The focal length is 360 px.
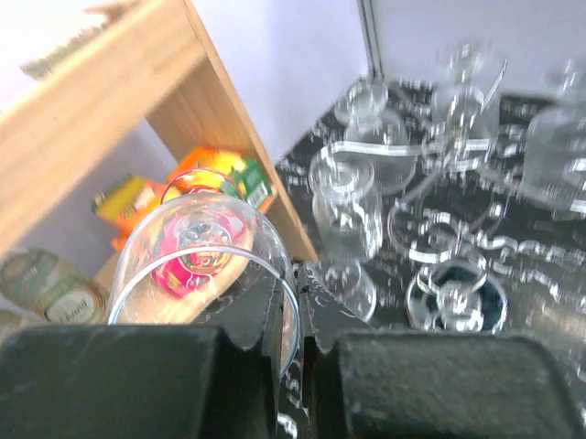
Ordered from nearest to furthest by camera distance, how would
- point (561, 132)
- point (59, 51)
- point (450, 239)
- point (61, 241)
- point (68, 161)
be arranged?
point (68, 161), point (561, 132), point (59, 51), point (61, 241), point (450, 239)

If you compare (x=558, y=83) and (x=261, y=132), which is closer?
(x=558, y=83)

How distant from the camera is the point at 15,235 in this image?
262 millimetres

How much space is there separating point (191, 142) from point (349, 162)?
295mm

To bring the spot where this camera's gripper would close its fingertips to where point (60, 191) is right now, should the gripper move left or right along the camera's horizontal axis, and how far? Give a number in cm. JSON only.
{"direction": "left", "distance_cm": 18.4}

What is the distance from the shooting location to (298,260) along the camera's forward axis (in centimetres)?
69.5

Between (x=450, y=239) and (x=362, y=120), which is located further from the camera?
(x=450, y=239)

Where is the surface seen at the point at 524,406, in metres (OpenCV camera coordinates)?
(0.020, 0.016, 0.030)

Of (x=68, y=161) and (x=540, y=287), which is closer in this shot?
(x=68, y=161)

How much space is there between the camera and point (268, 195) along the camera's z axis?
499mm

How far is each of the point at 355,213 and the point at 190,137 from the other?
311 mm

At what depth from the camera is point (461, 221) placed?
24.82 inches

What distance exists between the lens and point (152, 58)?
325 millimetres

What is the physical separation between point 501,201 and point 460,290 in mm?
203

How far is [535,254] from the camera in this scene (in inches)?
21.69

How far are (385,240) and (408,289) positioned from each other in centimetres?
10.8

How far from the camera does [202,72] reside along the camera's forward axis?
396mm

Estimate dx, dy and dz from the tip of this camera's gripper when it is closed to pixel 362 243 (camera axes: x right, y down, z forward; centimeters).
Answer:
(6.8, 0.1, 20.0)

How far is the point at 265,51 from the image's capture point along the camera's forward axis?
0.768 metres

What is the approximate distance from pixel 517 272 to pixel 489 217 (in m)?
0.113

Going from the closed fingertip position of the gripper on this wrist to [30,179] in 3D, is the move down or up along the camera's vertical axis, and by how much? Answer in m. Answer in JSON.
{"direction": "up", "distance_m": 0.052}

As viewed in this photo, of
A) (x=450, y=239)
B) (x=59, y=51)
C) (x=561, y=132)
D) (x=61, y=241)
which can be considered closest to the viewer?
(x=561, y=132)

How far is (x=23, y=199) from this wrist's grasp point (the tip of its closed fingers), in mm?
233

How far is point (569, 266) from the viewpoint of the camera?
52.5cm

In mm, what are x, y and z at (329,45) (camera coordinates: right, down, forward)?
(89, -453, 905)

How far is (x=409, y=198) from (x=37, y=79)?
0.602 meters

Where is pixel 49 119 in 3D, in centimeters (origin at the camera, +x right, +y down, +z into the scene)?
(-18.5, -7.8, 26.7)
